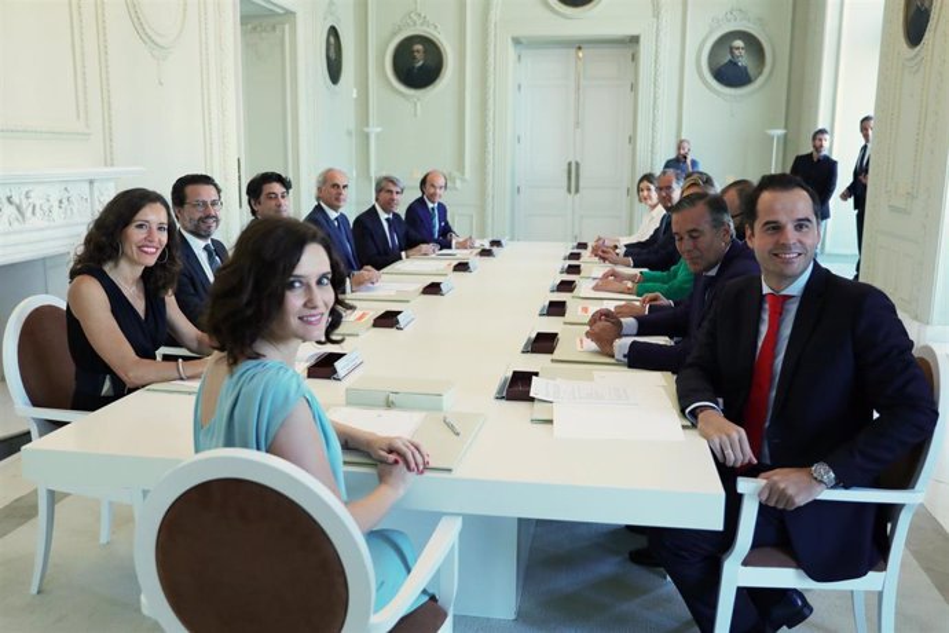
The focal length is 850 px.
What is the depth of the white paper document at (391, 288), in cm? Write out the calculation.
Edge pixels: (354, 290), (421, 290)
Real span ≈ 30.6 cm
Apparent span = 421 - 354 = 67 px
Distance = focal length · real span / apparent span = 850 · 30.6 / 67 = 388.2 cm
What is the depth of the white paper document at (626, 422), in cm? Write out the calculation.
Edge pixels: (552, 420), (681, 423)
Real span ≈ 29.2 cm
Apparent span = √((681 - 552)² + (423 - 420)²) = 129 px
Distance = focal length · real span / apparent span = 850 · 29.2 / 129 = 192.4 cm
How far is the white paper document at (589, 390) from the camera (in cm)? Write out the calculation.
Edge pixels: (530, 388), (635, 397)
Real span ≈ 26.7 cm
Apparent span = √((635 - 530)² + (397 - 388)²) = 105 px
Distance = focal length · real span / apparent span = 850 · 26.7 / 105 = 216.1 cm
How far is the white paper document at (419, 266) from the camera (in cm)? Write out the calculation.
Edge pixels: (385, 268), (452, 270)
Real span ≈ 37.6 cm
Apparent span = √((452 - 385)² + (270 - 268)²) = 67 px
Distance = focal length · real span / apparent span = 850 · 37.6 / 67 = 477.0 cm
